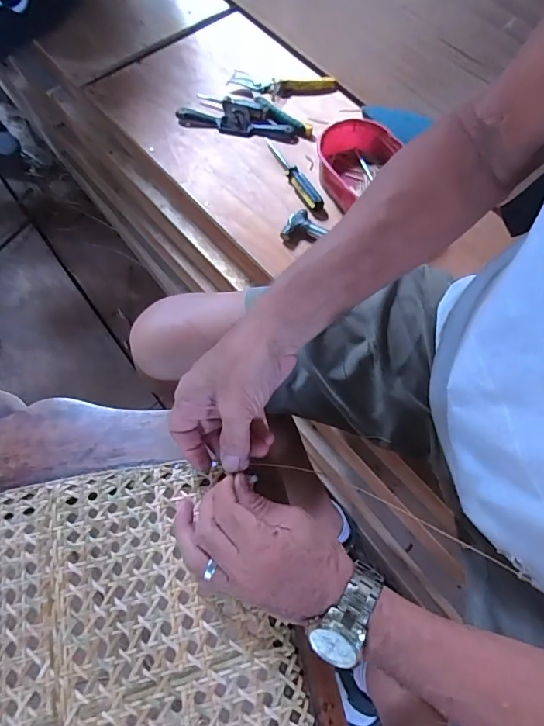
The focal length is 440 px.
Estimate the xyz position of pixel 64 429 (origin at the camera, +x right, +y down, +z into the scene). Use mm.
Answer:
(-205, 66, 437)

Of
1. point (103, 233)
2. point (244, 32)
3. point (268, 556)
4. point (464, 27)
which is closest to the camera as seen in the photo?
point (268, 556)

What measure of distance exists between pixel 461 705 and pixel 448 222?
1.115 feet

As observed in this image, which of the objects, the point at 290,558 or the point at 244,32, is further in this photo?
the point at 244,32

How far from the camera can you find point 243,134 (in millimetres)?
736

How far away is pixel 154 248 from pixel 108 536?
59.7 cm

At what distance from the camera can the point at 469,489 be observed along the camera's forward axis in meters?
0.376

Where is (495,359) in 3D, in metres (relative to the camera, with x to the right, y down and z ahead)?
(0.152, -0.002, 0.301)

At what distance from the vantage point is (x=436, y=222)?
34.2cm

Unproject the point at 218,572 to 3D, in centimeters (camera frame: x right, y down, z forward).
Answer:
(-4.1, 16.0, 33.9)

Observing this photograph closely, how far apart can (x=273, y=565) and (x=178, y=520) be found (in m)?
0.095

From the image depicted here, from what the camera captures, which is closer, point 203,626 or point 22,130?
point 203,626

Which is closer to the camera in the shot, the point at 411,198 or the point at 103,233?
the point at 411,198

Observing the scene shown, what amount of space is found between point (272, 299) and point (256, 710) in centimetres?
31.8

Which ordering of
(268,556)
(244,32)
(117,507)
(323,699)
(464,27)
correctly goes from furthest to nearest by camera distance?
(244,32)
(464,27)
(117,507)
(323,699)
(268,556)

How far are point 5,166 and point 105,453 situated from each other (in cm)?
99.7

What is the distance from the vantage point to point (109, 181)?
33.79 inches

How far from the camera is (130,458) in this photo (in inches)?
16.84

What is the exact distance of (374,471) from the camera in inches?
25.52

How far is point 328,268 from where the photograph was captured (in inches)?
13.27

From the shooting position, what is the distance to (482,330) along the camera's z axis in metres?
0.310

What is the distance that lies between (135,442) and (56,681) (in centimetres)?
19.6

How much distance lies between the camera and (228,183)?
0.695 metres
